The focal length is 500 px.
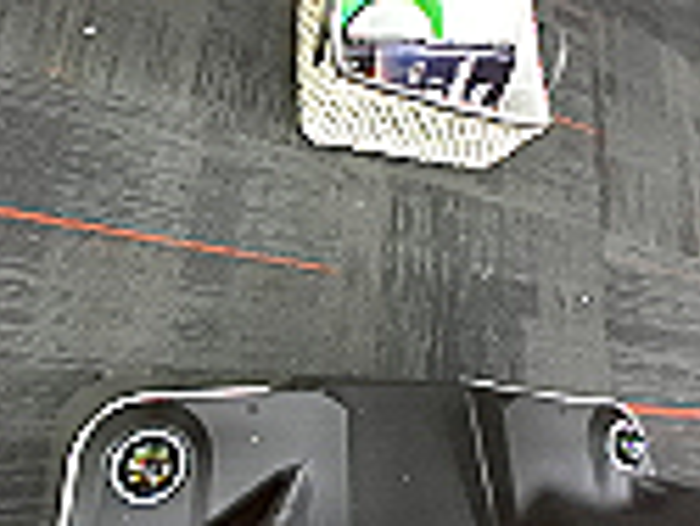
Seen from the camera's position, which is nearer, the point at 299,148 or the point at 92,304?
the point at 92,304

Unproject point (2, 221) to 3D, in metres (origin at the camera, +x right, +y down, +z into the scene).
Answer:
(-0.426, -0.051, 0.636)

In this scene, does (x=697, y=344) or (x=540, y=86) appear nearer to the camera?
(x=540, y=86)

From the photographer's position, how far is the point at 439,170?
949 mm

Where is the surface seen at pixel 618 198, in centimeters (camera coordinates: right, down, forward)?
(63.1, -15.1, 114.9)

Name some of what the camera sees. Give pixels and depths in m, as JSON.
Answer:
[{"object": "basket", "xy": [417, 75], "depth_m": 0.731}]

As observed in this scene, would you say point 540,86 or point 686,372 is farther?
point 686,372

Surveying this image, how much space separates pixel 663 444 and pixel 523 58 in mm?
854

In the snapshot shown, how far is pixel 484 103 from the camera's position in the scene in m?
0.789

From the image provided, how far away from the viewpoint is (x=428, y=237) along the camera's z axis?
0.903 metres

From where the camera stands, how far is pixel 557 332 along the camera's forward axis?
0.983 m

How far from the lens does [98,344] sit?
65.0 cm

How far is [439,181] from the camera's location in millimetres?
943

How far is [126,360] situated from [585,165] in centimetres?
101.1

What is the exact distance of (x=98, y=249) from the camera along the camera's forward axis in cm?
67.5

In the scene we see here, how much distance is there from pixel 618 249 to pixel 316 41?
808 millimetres

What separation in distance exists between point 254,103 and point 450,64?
1.028 ft

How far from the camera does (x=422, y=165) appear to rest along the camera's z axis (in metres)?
0.935
